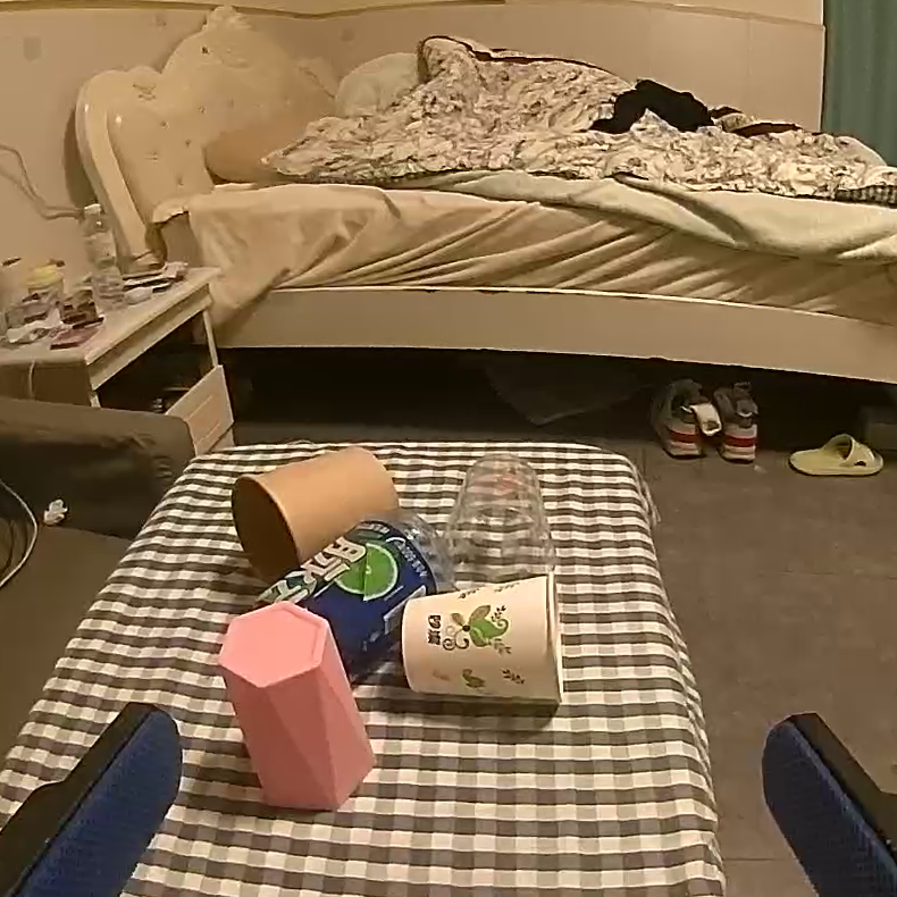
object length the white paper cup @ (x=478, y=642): 82 millimeters
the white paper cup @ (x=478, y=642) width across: 56 millimeters
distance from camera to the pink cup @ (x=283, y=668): 284 millimeters
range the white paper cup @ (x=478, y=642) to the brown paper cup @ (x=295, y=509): 143 millimeters
